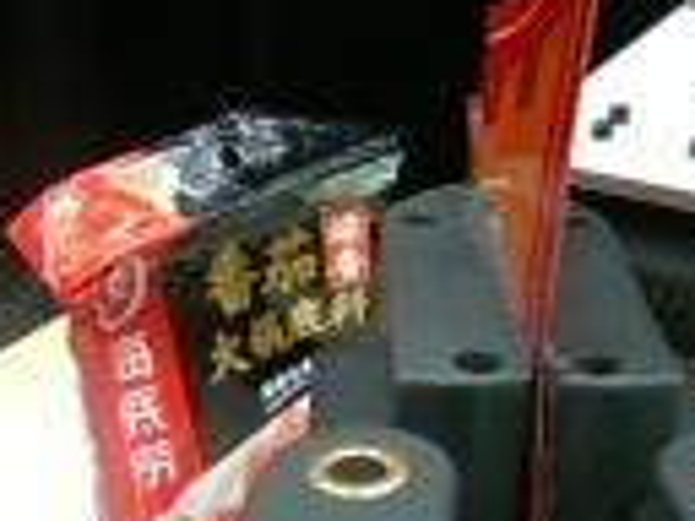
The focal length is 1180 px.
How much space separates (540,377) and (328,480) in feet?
0.065

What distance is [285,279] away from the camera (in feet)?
1.452

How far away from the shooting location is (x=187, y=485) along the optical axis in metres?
0.424

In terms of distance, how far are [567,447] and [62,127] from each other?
61.21 inches

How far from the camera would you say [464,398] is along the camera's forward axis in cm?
8.8

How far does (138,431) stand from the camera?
1.348 ft

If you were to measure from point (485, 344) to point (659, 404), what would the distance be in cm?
1.6

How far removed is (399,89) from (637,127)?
3.612ft

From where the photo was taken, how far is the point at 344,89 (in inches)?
54.66

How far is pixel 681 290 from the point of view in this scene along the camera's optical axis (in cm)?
24.3

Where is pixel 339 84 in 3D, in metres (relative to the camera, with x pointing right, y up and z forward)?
(-0.007, 0.202, 1.390)

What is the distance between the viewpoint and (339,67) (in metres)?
1.383

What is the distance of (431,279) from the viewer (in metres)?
0.109

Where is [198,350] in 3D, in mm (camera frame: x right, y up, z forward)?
(-52, -32, 421)

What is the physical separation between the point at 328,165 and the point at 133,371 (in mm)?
100

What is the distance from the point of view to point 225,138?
0.409 m

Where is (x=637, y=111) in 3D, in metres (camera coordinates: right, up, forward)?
(0.063, 0.032, 0.255)
